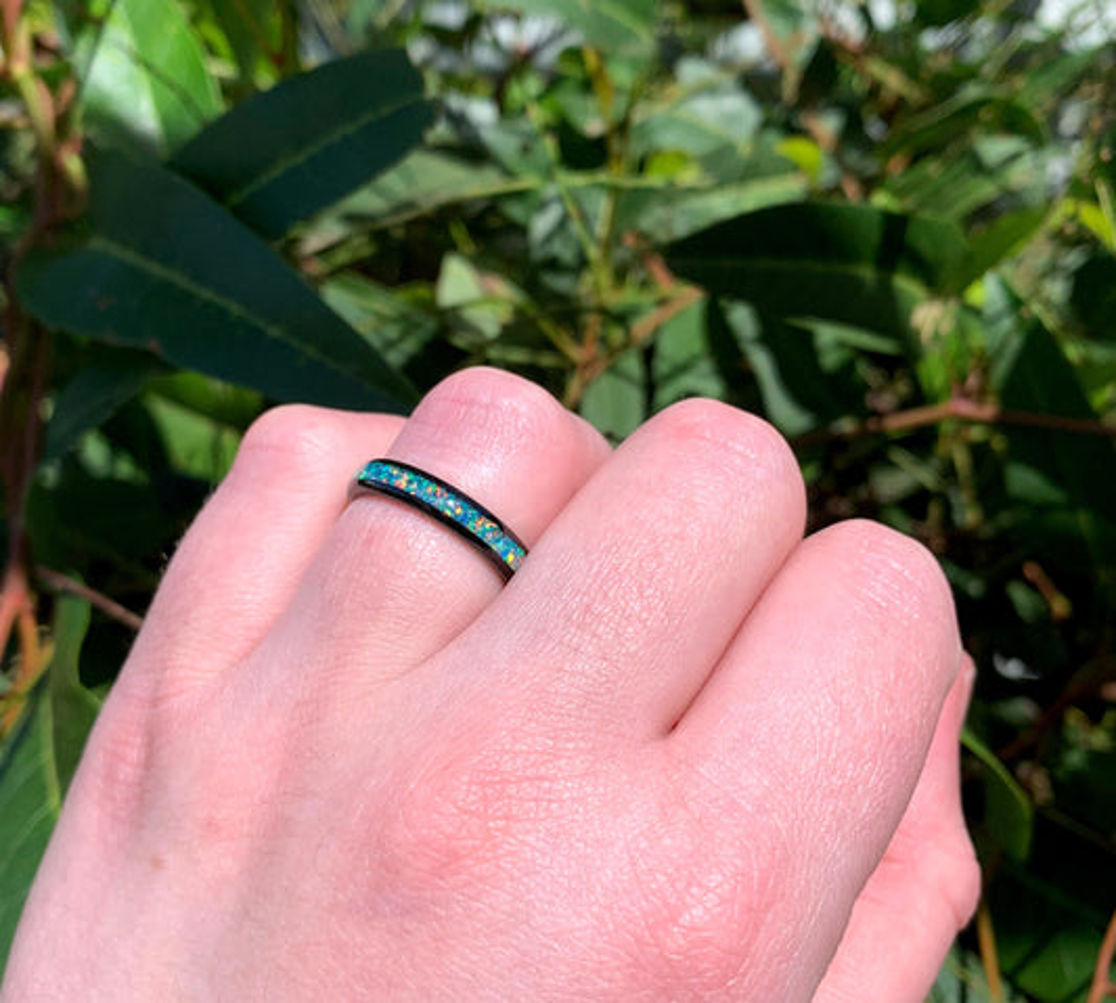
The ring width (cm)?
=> 0.4 cm
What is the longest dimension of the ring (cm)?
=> 2.0 cm
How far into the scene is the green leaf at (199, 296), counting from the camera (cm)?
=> 22.2 cm
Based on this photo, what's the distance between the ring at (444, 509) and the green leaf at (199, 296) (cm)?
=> 6.1 cm
